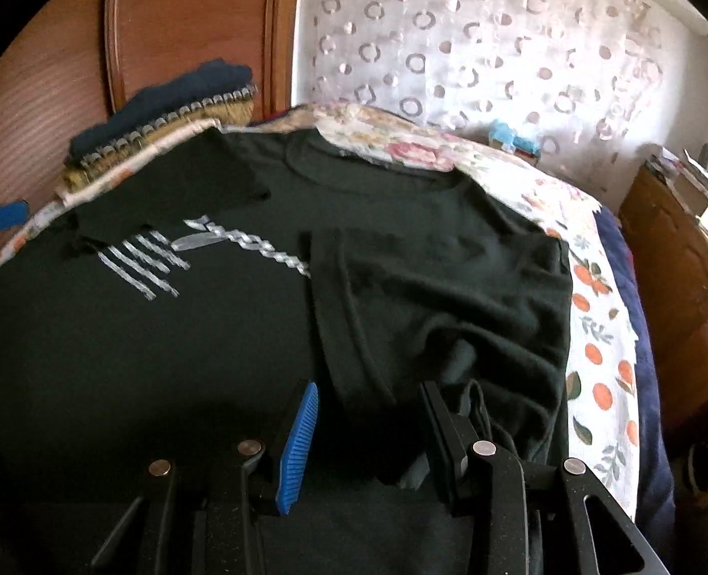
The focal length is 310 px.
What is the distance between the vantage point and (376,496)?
113 millimetres

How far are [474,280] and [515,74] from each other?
1.92 meters

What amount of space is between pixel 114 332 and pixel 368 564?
18.9 cm

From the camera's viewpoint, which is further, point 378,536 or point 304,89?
point 304,89

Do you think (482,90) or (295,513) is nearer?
(295,513)

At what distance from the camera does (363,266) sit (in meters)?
0.20

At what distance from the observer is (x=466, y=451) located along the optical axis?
2.88 inches

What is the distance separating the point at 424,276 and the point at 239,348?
0.12 metres

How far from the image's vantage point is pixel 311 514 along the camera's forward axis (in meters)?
0.10

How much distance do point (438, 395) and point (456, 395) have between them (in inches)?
1.12

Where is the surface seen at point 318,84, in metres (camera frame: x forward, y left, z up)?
(1.885, 0.254, 1.440)

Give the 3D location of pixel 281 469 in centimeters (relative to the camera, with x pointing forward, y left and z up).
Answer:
(6.9, 1.9, -4.6)

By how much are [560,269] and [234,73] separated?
1.668ft

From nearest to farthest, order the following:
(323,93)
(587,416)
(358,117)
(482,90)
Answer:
1. (587,416)
2. (358,117)
3. (482,90)
4. (323,93)

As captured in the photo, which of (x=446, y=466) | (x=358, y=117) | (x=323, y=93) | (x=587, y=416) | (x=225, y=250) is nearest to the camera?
(x=446, y=466)

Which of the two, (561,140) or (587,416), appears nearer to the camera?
(587,416)

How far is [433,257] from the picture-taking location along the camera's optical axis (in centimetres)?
21.7

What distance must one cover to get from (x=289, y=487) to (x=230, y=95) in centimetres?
53.8

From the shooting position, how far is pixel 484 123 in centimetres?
164.7

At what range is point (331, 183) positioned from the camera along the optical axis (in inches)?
11.33

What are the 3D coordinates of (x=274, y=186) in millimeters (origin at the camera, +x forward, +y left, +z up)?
(278, 74, 95)

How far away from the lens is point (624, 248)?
0.85 meters

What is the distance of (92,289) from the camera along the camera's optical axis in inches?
6.94
